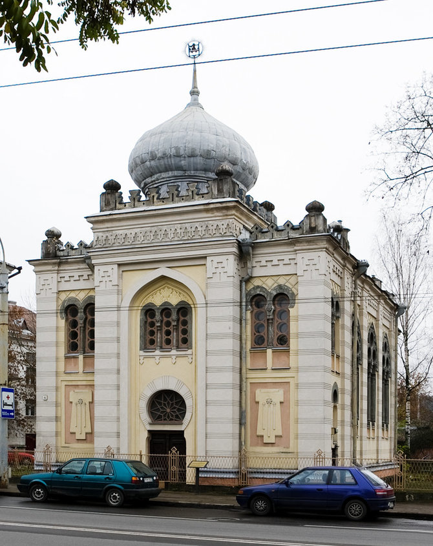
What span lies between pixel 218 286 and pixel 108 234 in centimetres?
408

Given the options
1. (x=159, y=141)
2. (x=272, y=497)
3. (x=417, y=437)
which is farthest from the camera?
(x=417, y=437)

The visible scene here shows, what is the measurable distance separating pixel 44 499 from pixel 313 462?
725cm

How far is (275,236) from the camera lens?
928 inches

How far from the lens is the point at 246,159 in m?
26.9

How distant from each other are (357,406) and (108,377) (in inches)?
321

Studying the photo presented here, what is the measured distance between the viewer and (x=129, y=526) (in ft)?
48.0

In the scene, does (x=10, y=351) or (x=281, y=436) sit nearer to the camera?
(x=281, y=436)

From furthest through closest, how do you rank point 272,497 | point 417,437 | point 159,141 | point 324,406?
1. point 417,437
2. point 159,141
3. point 324,406
4. point 272,497

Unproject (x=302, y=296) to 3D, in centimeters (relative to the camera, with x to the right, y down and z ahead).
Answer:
(242, 66, 2281)

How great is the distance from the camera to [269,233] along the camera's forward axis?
928 inches

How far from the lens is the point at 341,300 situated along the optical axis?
24.6 m

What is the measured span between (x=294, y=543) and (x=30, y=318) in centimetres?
4410

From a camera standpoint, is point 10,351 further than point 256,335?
Yes

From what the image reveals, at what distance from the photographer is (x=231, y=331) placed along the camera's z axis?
23.0 meters

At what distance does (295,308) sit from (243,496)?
7.00 m

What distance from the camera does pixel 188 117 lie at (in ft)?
88.8

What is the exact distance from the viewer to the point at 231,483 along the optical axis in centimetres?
2228

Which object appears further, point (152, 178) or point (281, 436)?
point (152, 178)

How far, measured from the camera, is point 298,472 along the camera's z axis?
17.1 meters

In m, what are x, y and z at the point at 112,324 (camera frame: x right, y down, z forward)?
(-3.18, 1.57, 24.55)

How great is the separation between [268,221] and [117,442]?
28.0 ft

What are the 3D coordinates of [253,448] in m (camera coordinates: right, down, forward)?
(1.06, 5.01, 22.97)
